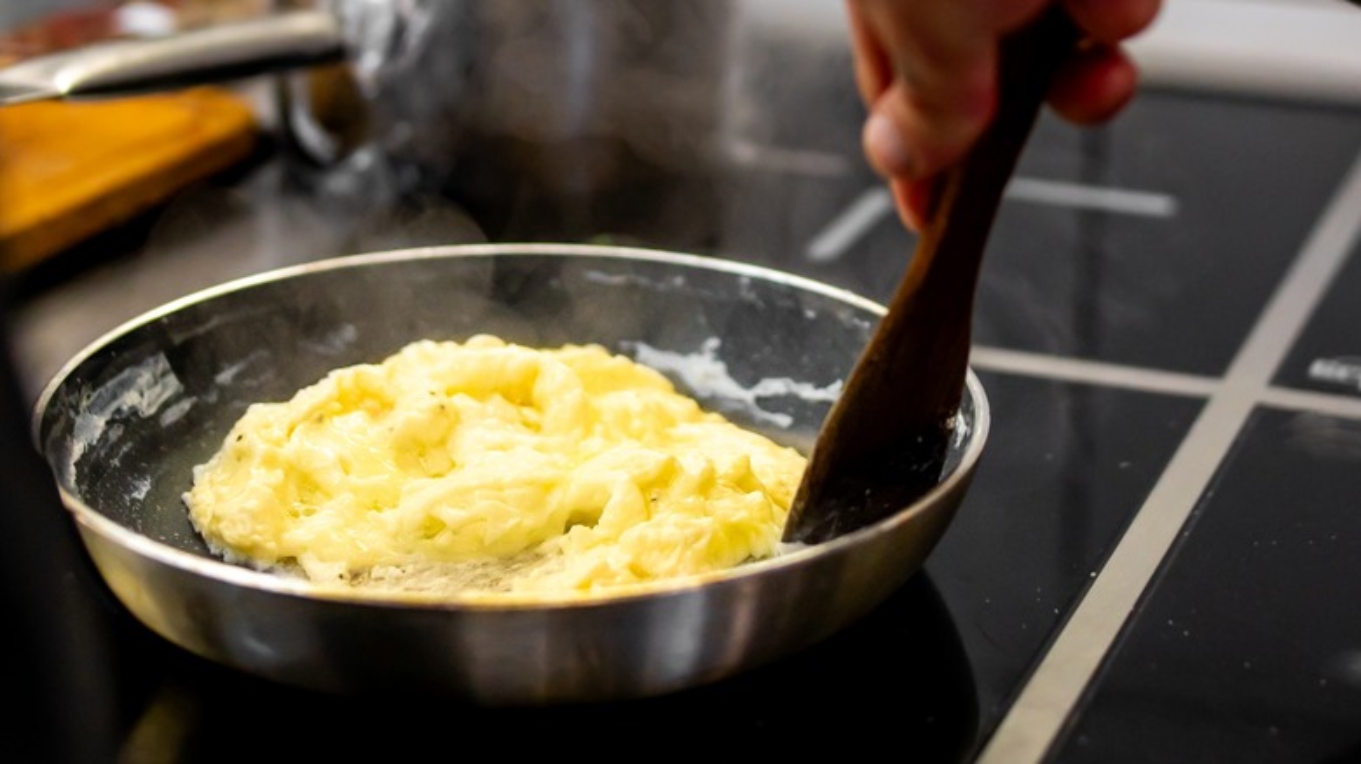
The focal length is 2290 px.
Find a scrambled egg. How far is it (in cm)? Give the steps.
Location: (494, 477)
Endpoints: (196, 477), (798, 477)
Size in the image = 798 − 196 = 602 px
Real size ≈ 15.9 cm
Distance from the camera = focal length × real size / size in the image = 2290 × 15.9 / 602 = 60.5 cm
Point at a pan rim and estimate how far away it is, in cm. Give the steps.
Location: (506, 599)
Endpoints: (39, 445), (988, 431)
Size in the image = √((988 − 39)² + (445 − 431)²) = 949 px
Real size ≈ 21.2 cm
Distance from the camera = focal length × real size / size in the image = 2290 × 21.2 / 949 = 51.2 cm
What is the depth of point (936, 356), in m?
0.567
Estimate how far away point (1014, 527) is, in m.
0.637
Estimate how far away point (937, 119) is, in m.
0.488
